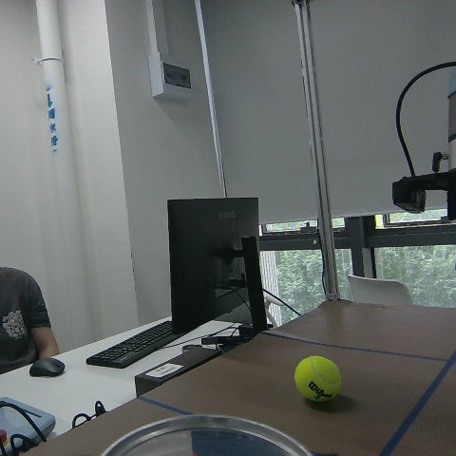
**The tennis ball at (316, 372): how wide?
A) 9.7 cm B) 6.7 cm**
B)

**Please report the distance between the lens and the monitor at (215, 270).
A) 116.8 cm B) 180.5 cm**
A)

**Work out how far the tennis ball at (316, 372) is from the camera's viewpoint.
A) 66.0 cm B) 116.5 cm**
A)

